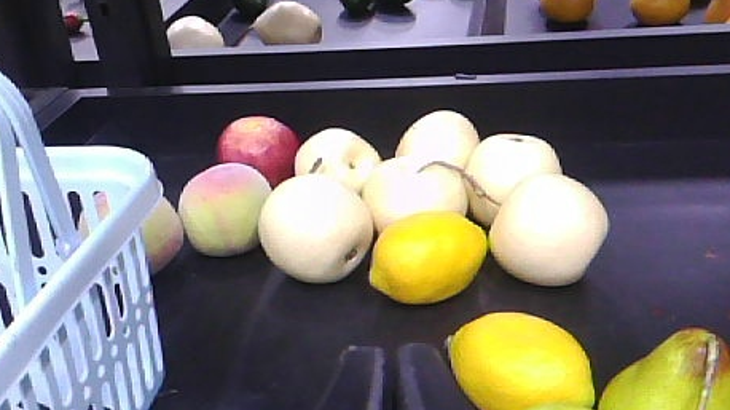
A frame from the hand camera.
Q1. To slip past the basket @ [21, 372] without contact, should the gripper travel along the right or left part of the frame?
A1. right

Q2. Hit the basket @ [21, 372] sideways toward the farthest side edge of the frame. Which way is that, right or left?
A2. right

